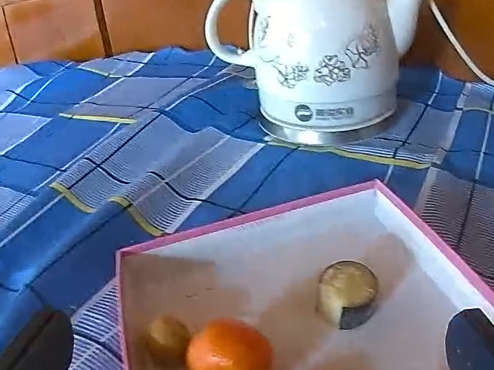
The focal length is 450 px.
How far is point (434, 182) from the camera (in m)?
0.350
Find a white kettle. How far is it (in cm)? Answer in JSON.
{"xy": [317, 46], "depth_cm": 39.3}
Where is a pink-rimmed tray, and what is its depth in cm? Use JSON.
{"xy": [247, 221], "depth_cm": 30.0}
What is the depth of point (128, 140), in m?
0.458
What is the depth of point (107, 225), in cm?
32.9
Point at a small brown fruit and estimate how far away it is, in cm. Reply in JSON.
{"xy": [167, 337], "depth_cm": 22.5}
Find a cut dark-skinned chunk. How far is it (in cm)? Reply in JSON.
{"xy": [349, 293], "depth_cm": 23.7}
